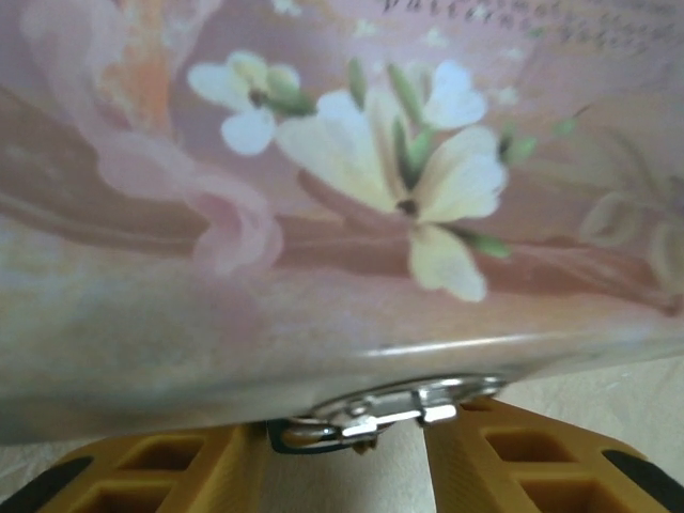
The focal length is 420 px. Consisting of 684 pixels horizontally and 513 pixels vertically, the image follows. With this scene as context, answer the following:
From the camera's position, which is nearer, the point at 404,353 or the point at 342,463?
the point at 404,353

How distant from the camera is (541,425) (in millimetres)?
71

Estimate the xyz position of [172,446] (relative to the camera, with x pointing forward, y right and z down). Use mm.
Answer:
(72, -29, 34)

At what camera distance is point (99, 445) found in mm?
68

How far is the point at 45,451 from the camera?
0.307 ft

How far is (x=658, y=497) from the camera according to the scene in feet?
0.172

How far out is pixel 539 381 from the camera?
137mm

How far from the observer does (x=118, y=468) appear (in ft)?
0.202

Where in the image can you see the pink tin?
(321,214)

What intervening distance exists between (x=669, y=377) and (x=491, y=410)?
0.124 m

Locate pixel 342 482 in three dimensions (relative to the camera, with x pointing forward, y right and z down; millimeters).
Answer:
(110, 1, 61)

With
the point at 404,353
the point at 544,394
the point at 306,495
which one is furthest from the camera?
the point at 544,394

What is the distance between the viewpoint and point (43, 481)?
0.193 feet

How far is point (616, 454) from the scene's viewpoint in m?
0.062

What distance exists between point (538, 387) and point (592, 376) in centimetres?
2.4

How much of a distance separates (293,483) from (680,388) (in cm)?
14.7

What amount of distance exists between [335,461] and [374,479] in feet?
0.040

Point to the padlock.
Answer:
(379, 412)

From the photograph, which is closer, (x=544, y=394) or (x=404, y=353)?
(x=404, y=353)
